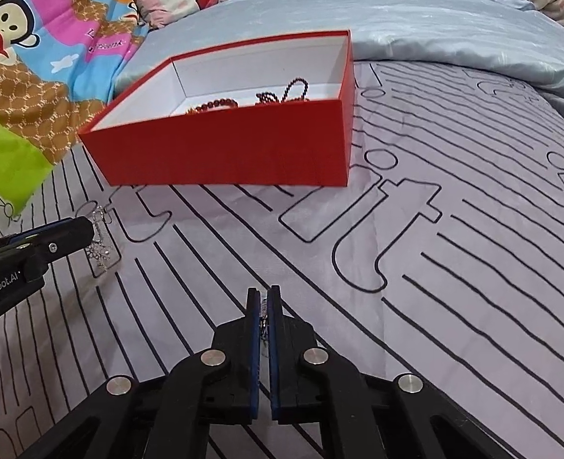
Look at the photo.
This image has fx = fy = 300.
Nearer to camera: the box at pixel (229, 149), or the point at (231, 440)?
the point at (231, 440)
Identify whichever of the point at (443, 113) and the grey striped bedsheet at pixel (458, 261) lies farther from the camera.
The point at (443, 113), by depth.
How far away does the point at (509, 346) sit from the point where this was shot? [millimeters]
I'd say 113 mm.
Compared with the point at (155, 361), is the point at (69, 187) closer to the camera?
no
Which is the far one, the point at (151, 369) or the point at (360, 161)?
The point at (360, 161), by depth.
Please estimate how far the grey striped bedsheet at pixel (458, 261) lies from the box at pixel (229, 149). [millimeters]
Just about 162 mm.
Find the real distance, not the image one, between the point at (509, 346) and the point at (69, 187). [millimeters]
Around 407 mm.
